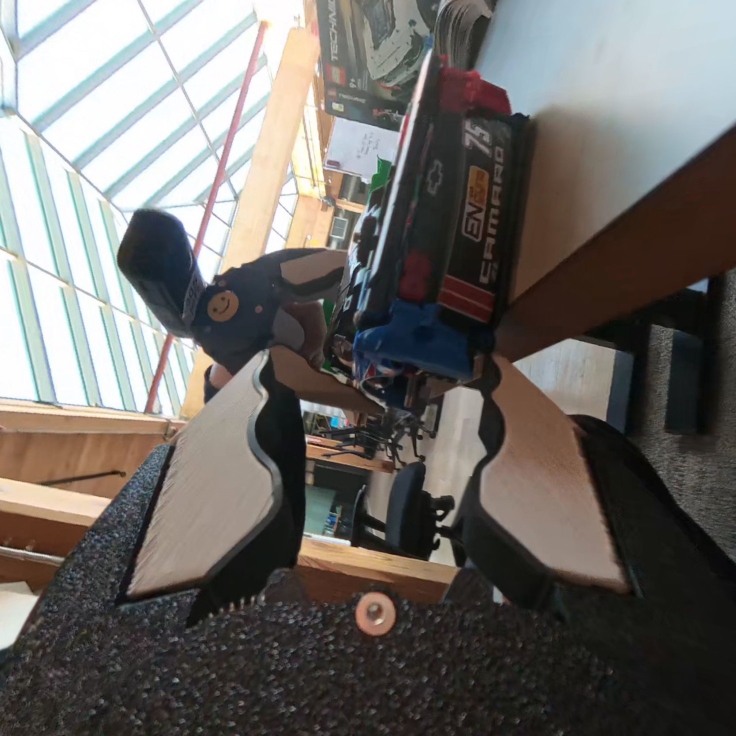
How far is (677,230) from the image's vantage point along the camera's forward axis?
0.071 metres

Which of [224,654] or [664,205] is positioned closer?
[224,654]

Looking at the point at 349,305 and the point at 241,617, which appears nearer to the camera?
the point at 241,617

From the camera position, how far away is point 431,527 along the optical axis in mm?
1381

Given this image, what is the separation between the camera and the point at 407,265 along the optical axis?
12.5cm

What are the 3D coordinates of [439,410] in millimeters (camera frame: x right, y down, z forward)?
(674, 394, 3251)

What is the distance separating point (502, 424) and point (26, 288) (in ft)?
19.534

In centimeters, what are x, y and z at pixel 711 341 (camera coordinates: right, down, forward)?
(75.0, -5.7, 75.4)

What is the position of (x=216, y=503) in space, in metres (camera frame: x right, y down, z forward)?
(-0.030, 0.027, 0.072)

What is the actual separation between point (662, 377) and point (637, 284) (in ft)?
3.342

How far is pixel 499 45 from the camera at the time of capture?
27.2cm

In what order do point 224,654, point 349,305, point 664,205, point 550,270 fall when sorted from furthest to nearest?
point 349,305 > point 550,270 > point 664,205 > point 224,654

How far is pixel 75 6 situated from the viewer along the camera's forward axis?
15.314ft

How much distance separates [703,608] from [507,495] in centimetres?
3.3

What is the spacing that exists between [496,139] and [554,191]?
48mm

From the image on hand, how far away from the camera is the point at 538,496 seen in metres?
0.072

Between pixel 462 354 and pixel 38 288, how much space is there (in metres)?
6.192

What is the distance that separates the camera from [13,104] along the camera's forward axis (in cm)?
443.5

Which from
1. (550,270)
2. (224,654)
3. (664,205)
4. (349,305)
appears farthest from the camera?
(349,305)

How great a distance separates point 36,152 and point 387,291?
6.927m

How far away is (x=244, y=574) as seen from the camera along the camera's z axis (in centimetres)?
6.4

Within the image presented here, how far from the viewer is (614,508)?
6.9 centimetres

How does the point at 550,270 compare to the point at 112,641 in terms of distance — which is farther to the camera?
the point at 550,270
